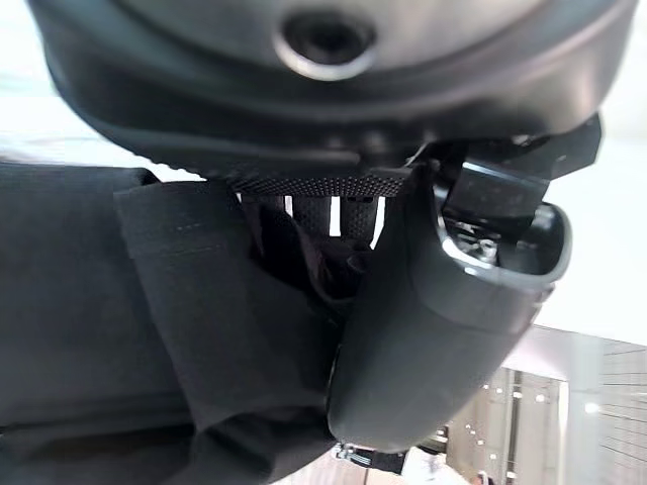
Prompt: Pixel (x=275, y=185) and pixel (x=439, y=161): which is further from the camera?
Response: Pixel (x=275, y=185)

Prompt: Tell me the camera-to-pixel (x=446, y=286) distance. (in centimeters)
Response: 6 cm

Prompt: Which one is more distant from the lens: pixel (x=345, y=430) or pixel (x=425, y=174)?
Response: Pixel (x=345, y=430)

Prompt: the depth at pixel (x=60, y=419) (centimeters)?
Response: 11 cm

